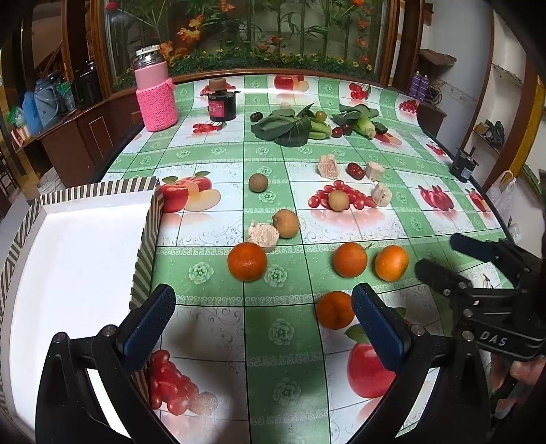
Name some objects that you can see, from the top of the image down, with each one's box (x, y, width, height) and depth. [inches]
1. pink thermos bottle: [133, 45, 44, 86], 11.9 in
2. purple bottle: [408, 71, 14, 27], 34.9 in
3. white root vegetable piece: [317, 154, 23, 26], 10.2 in
4. white root vegetable piece: [365, 161, 20, 20], 10.3 in
5. dark red date: [347, 162, 18, 18], 10.5 in
6. round brown fruit: [248, 173, 20, 20], 9.3 in
7. white root vegetable piece: [371, 183, 21, 24], 9.1 in
8. round brown fruit: [328, 190, 21, 22], 8.7 in
9. round brown fruit: [272, 209, 27, 30], 7.6 in
10. white root vegetable piece: [247, 221, 32, 32], 7.5 in
11. orange fruit: [227, 242, 40, 40], 6.3 in
12. orange fruit: [332, 242, 36, 36], 6.4 in
13. orange fruit: [375, 245, 34, 37], 6.2 in
14. orange fruit: [316, 291, 39, 39], 5.4 in

